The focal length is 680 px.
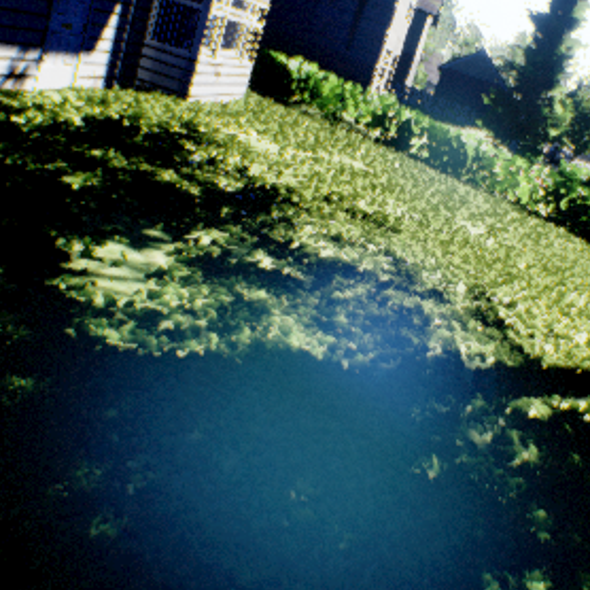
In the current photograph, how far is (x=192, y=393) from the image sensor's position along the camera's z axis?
4.69 meters

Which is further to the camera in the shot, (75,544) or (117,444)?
(117,444)

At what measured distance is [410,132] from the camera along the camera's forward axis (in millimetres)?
22444

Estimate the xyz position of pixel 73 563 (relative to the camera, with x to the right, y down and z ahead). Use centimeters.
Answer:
(-91, 113, 326)

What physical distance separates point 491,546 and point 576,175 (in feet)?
102

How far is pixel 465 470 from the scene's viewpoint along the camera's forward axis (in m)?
4.93

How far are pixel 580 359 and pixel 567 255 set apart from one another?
9345 mm

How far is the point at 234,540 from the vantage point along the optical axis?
142 inches

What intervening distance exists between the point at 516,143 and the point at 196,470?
152 feet

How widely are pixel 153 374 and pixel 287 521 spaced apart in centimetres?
138

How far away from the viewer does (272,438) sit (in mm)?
4503

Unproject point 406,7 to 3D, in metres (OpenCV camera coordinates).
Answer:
(4.96, -12.84, 28.87)

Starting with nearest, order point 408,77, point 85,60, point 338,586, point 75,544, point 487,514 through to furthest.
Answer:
point 75,544 < point 338,586 < point 487,514 < point 85,60 < point 408,77

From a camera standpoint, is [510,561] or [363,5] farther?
[363,5]

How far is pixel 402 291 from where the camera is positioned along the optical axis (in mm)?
7991

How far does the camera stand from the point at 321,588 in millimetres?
3523

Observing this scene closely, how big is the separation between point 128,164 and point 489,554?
6.69 meters

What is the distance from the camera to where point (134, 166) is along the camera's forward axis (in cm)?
905

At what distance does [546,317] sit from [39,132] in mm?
7683

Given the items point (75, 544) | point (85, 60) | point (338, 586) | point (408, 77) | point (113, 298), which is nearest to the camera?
point (75, 544)

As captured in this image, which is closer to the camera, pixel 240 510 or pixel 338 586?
pixel 338 586

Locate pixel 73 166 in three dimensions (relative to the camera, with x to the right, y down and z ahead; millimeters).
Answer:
(-2387, -1466, 8044)

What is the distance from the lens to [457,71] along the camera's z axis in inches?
1998
